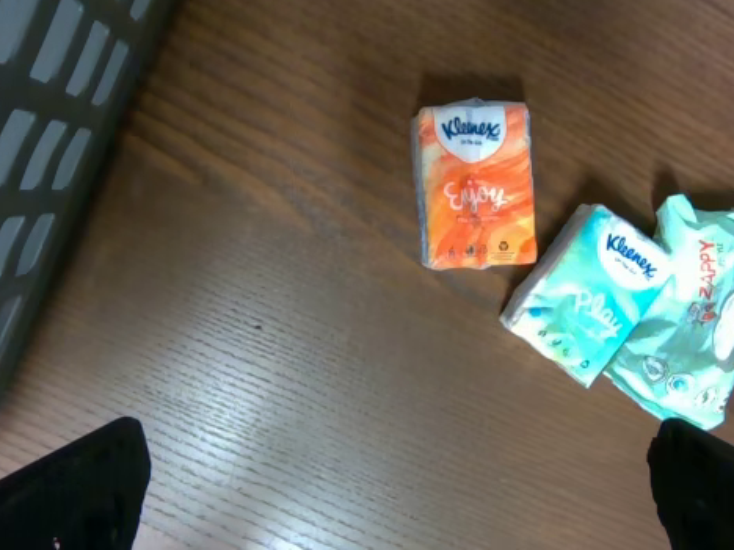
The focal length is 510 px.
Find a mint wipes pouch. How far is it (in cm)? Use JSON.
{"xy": [675, 369], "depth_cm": 24.7}
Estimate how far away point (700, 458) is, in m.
0.079
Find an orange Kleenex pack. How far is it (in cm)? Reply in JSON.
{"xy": [472, 133], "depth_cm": 23.0}
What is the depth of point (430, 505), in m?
0.275
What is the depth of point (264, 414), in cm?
26.3
